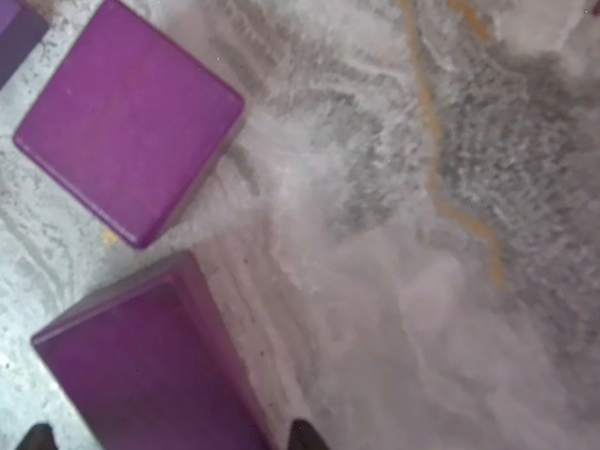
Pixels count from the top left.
what depth is the spot at pixel x=30, y=239 at
In centimeters, please. Roughly is fine. Number only.
10
Tell me the distance between the camera and the spot at pixel x=563, y=398. In centimeters, please. Roughly is fine. Number only.
12
Along the viewing direction, how far away is the spot at pixel x=230, y=122, in centimeters? Roughly is fine. Number only.
8
Is the spot at pixel x=176, y=172 nearer to the camera than the spot at pixel x=362, y=281, or the other way round?
spot at pixel x=176, y=172
what is distance between the spot at pixel x=230, y=122 and the spot at pixel x=362, y=281
In centimeters, please. Roughly is fine. Number only.
5
Depth to the spot at pixel x=129, y=408, please. In centimeters, please. Roughly is fine. Number only.
9
Depth reading at the spot at pixel x=248, y=62, in centimeters? Roughly is fine. Number only.
11
The spot at pixel x=248, y=62 from the spot at pixel x=563, y=398, distance, in centimeters? Roughly is fine. Number only.
9
